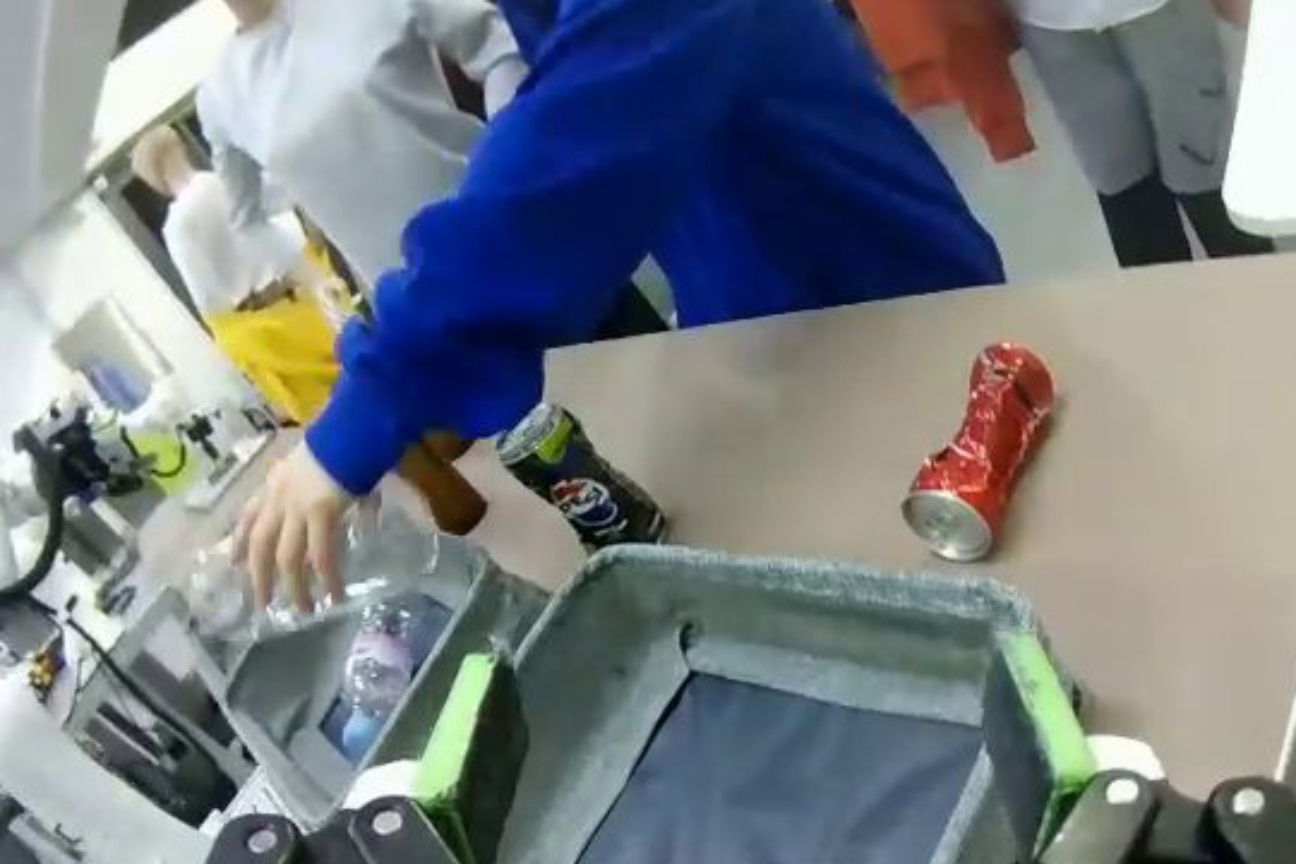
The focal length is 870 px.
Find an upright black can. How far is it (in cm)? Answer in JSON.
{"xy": [579, 478], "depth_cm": 58.9}
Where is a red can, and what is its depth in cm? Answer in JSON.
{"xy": [980, 457], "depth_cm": 44.8}
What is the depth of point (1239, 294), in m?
0.48
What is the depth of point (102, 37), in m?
3.01
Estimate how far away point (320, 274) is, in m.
1.30
